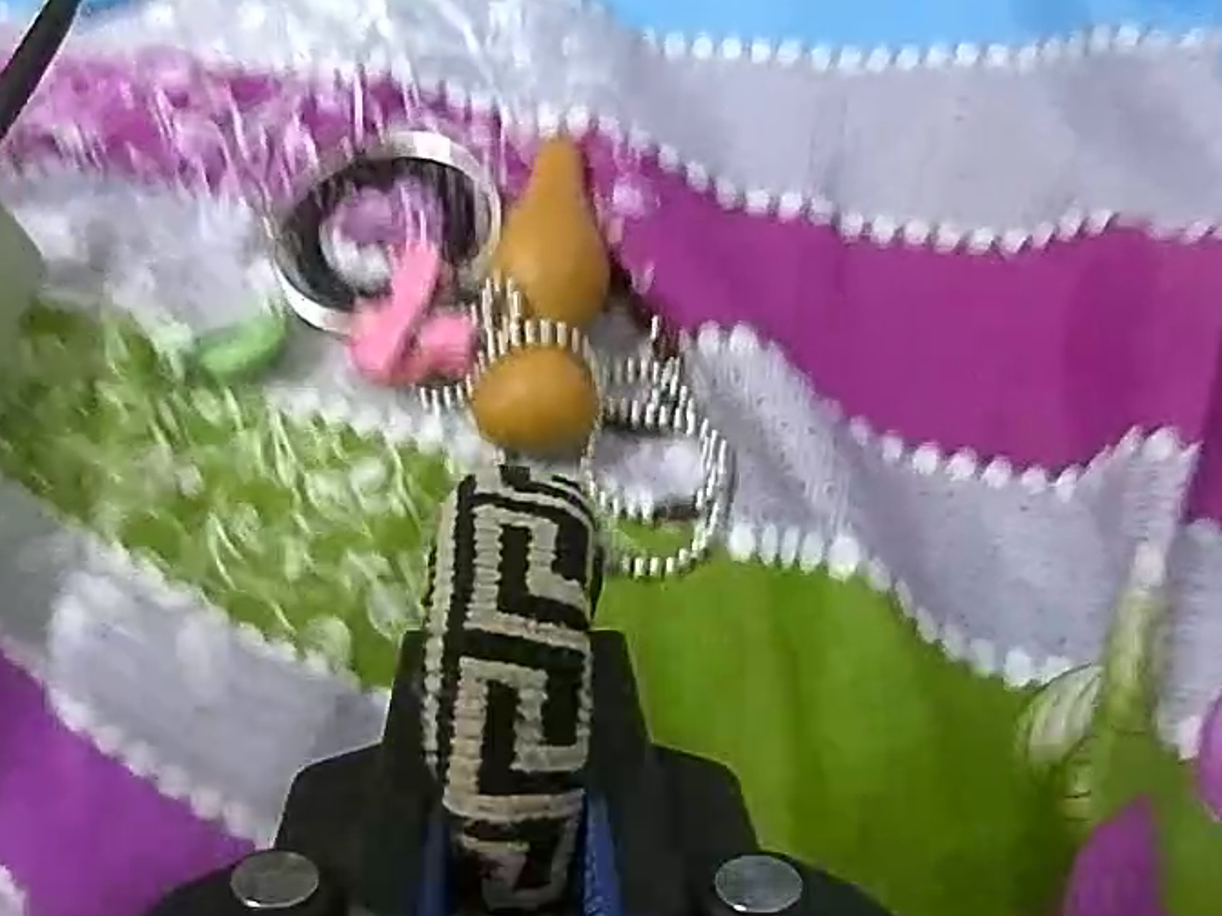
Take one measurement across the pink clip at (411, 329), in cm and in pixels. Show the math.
Physical size ≈ 3.6 cm
Edge pixels: (411, 243), (411, 385)
Size in pixels = 385 - 243 = 142 px
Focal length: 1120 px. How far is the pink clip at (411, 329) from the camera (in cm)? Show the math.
Depth = focal length × physical size / size in pixels = 1120 × 3.6 / 142 = 28.4 cm
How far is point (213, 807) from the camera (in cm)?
21.9
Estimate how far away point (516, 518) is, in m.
0.10
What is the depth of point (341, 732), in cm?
22.9
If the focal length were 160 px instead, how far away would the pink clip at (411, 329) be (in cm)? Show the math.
Depth = focal length × physical size / size in pixels = 160 × 3.6 / 142 = 4.1 cm
